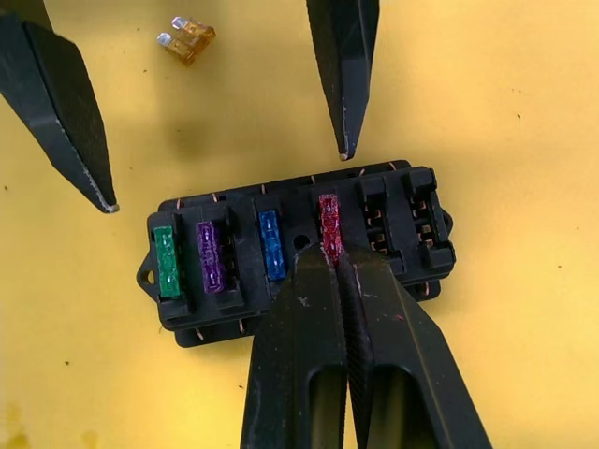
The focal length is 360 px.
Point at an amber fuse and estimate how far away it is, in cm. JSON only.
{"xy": [185, 40], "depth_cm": 14.7}
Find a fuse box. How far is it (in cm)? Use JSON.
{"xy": [246, 245], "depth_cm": 11.8}
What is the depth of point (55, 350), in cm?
12.7
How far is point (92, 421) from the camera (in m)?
0.12
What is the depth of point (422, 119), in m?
0.14
